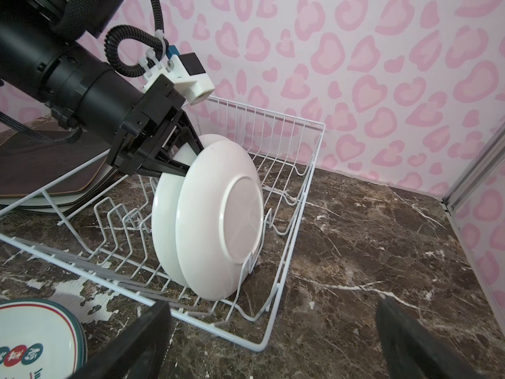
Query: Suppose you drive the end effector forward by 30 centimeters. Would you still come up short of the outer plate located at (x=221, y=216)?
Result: No
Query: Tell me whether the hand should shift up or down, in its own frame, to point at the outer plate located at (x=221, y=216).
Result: Down
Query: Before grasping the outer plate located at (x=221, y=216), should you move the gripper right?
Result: No
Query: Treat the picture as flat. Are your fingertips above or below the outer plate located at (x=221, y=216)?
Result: Below
